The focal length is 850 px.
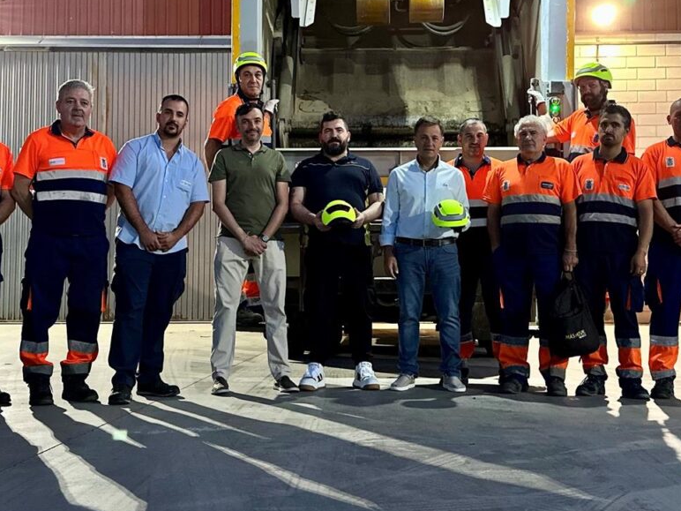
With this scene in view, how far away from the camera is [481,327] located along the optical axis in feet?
22.3

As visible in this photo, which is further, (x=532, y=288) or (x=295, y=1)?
(x=295, y=1)

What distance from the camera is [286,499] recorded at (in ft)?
9.08

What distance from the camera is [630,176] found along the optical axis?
16.5 feet

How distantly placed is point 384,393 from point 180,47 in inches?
343

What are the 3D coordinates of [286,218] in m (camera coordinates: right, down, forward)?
(-0.35, -0.24, 5.48)

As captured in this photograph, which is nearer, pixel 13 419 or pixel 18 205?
pixel 13 419

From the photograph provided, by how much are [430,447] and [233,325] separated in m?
2.11

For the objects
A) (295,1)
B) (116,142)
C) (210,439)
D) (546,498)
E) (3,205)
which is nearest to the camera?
(546,498)

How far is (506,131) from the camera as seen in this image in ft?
23.8

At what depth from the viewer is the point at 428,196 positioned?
5.16 metres

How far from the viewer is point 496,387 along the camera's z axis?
5366 millimetres

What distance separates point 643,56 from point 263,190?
28.4 ft

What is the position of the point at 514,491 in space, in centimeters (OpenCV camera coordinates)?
(59, 79, 287)

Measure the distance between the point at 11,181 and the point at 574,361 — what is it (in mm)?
4636

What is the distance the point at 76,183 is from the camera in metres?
4.75

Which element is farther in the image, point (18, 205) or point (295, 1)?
point (295, 1)

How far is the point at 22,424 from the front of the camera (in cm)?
410

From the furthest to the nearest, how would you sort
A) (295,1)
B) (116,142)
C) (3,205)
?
(116,142) → (295,1) → (3,205)

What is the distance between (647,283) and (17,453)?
142 inches

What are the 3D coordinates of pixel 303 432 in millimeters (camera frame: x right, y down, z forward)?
(-162, 791, 3867)

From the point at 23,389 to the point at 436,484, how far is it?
3.33 m

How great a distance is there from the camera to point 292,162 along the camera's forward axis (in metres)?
6.19
